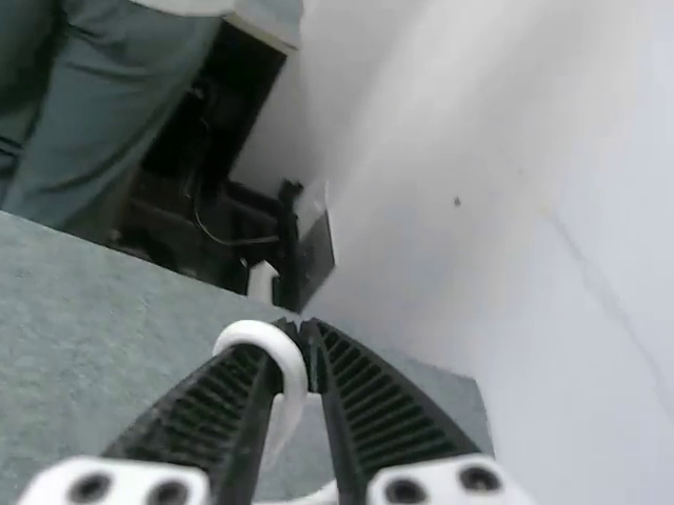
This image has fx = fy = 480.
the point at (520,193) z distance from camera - 69.7 cm
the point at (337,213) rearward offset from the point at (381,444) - 117.7 cm
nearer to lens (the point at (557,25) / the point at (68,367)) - the point at (68,367)
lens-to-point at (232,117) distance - 144.7 cm
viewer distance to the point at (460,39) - 96.1 cm
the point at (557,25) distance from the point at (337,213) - 67.7 cm
